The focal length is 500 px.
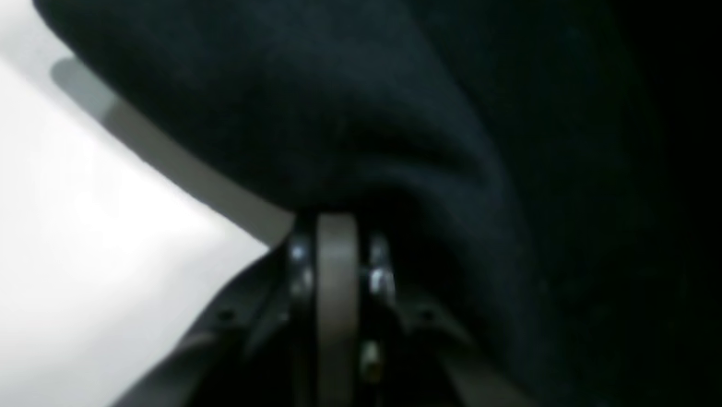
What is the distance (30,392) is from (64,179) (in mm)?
44

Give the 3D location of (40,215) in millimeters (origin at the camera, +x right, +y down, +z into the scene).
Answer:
(-67, 2, 100)

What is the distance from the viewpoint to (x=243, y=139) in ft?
0.354

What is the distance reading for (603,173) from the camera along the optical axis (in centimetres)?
16.0

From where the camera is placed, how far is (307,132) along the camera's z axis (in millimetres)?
109

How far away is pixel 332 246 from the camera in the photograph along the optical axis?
0.095 m

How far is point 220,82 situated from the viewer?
0.343ft

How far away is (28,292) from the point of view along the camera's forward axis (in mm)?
97

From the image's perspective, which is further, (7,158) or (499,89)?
(499,89)

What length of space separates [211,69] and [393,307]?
0.061 metres

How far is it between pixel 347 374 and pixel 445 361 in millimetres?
26

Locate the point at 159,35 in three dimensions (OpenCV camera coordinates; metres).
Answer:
(-0.041, -0.034, 0.101)

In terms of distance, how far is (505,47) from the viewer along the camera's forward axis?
15.4cm

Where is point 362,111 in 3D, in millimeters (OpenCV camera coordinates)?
(0, -19, 109)

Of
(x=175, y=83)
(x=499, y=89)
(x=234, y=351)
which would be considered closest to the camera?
(x=234, y=351)

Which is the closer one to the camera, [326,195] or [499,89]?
[326,195]

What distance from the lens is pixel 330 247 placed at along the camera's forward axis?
94 millimetres

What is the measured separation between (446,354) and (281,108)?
0.200 feet

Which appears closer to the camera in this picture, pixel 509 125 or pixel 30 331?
pixel 30 331

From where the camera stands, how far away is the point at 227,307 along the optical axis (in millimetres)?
87

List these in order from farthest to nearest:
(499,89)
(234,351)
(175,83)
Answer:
1. (499,89)
2. (175,83)
3. (234,351)

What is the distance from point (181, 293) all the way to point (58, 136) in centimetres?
4.2

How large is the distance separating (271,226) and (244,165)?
0.015 metres
